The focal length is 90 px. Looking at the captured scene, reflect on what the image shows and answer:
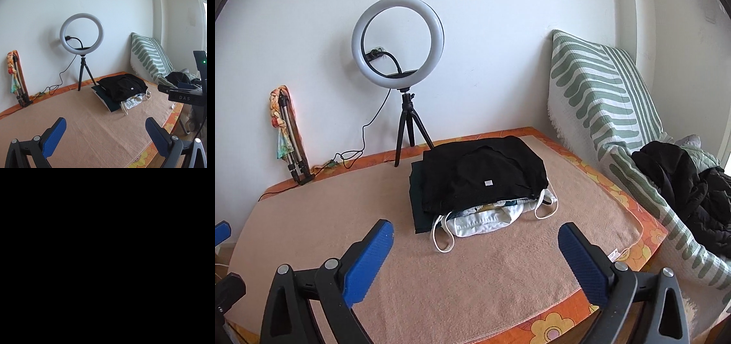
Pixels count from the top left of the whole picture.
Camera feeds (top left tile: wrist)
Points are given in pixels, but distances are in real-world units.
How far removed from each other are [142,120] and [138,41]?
28.88 inches

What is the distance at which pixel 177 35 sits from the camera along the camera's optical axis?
981 millimetres

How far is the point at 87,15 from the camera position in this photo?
15.50 inches

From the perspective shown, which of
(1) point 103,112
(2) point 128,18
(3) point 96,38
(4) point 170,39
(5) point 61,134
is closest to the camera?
(5) point 61,134

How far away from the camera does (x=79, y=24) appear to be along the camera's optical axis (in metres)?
0.520

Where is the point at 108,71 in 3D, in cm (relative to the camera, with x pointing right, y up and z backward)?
(4.6, 11.6, -83.6)

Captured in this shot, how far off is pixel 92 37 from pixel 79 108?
0.488m

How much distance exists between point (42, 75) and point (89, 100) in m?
0.348

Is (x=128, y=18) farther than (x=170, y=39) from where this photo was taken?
No

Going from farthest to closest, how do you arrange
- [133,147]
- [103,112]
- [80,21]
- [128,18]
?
1. [128,18]
2. [80,21]
3. [103,112]
4. [133,147]

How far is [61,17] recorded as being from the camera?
1.414 feet

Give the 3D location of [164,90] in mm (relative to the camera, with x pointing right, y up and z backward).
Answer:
(133, -13, -173)

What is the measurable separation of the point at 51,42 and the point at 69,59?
6.84 inches

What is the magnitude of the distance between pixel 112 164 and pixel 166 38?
1.666 m

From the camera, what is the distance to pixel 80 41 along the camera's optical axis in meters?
0.490

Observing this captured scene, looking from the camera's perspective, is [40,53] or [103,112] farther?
[40,53]

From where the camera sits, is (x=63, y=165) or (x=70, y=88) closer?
(x=63, y=165)

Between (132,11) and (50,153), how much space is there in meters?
1.090

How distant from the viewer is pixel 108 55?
0.766 meters

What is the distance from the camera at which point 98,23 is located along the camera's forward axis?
0.436m

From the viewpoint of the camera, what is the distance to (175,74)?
25.21 inches

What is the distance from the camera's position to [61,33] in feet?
1.362

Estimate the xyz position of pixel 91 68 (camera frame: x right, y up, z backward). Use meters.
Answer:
(-0.096, 0.119, -0.718)
